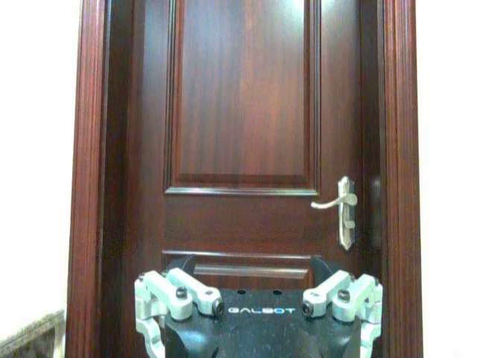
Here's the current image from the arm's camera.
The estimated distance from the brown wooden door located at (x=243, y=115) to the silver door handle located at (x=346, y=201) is 33.3 centimetres.
